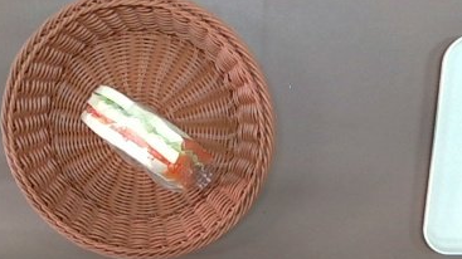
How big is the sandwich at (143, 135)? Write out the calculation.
Real size: about 16.3 cm
Edge pixels: (92, 95), (206, 184)
Size in pixels = sqrt((206 - 92)^2 + (184 - 95)^2) = 145 px
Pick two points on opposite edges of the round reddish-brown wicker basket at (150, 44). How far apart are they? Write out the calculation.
Real size: about 29.2 cm
Edge pixels: (1, 125), (273, 125)
Size in pixels = 273 - 1 = 272 px
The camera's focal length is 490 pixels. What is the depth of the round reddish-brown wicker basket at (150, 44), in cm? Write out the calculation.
Depth = focal length * real size / size in pixels = 490 * 29.2 / 272 = 52.6 cm
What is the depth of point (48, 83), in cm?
54.8
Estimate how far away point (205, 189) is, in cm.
58.2
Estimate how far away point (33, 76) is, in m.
0.53
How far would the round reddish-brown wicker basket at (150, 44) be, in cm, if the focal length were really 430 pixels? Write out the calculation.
Depth = focal length * real size / size in pixels = 430 * 29.2 / 272 = 46.2 cm
